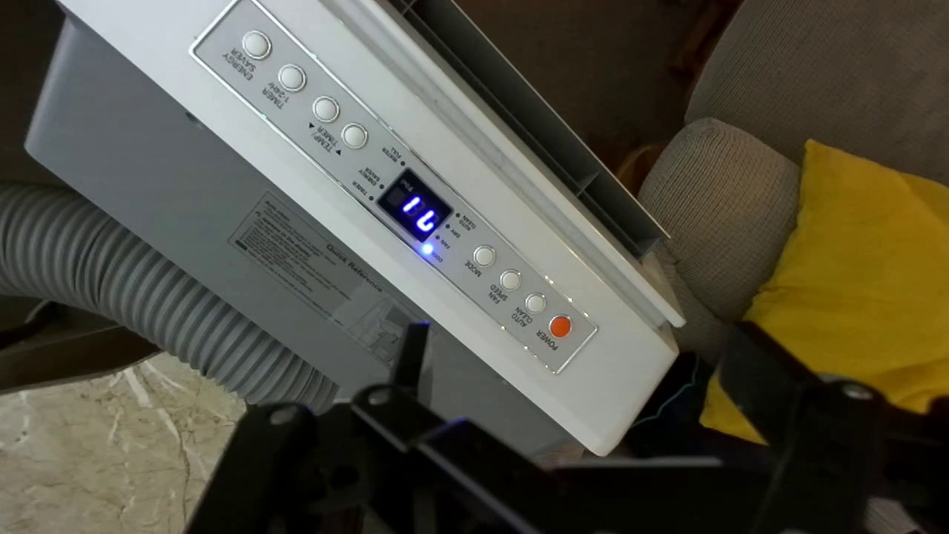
### What would you say the width of the dark square display is? No need to be exact.
About 40 mm.

### Which of the corrugated grey hose and the orange POWER button is at the front, depth-wise?
The orange POWER button.

### Distance of the yellow cloth pillow from the lens? No need to be exact.
About 663 mm.

